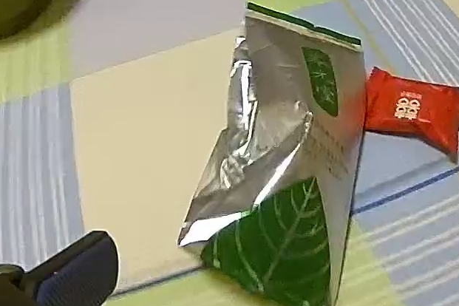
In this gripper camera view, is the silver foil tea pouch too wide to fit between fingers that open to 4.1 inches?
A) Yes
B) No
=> B)
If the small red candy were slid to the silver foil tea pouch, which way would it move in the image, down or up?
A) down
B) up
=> A)
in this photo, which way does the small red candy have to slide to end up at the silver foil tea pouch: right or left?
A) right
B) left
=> B)
